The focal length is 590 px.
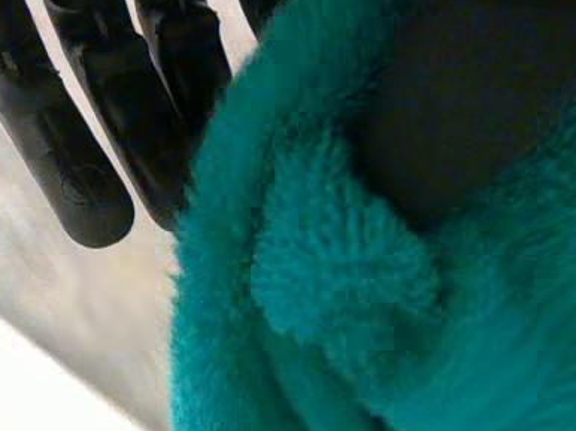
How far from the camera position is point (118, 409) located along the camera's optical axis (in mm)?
475

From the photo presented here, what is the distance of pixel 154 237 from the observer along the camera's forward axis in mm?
480

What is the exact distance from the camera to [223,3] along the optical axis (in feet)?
1.569

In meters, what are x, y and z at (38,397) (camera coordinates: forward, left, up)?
(0.423, 0.187, -0.137)

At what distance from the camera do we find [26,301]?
466mm

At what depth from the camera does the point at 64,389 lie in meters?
0.446

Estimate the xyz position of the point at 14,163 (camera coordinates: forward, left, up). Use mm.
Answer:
(460, 221, 42)

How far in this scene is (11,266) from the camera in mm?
463

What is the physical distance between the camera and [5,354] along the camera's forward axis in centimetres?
43.2

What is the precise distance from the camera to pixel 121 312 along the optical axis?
478 mm

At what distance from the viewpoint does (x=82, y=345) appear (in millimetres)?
475
